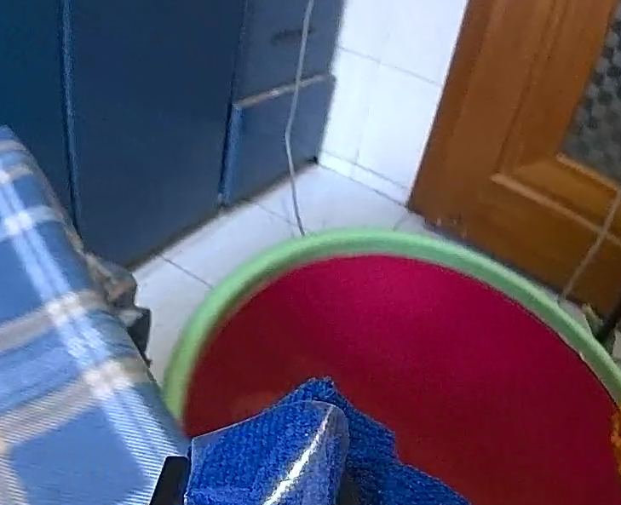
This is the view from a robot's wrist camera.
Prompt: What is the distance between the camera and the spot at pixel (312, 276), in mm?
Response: Approximately 282mm.

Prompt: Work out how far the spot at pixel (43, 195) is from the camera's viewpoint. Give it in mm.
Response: Approximately 245mm.

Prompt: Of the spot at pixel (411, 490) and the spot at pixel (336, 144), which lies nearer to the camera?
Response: The spot at pixel (411, 490).

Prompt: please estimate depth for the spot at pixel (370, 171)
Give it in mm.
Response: Approximately 1411mm.

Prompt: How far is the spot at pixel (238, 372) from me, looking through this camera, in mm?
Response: Approximately 260mm.

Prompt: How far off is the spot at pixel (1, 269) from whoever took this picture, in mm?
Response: Approximately 196mm.

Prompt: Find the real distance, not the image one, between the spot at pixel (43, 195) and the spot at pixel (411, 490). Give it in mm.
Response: Approximately 227mm.

